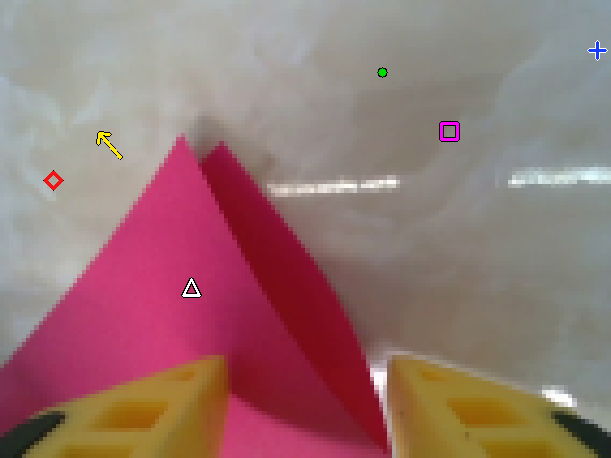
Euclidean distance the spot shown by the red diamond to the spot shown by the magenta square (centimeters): 13
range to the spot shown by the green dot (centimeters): 9
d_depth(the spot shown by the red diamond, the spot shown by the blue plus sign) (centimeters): 5
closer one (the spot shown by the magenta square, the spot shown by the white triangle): spot shown by the magenta square
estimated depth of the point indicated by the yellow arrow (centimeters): 12
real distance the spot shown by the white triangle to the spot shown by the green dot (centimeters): 8
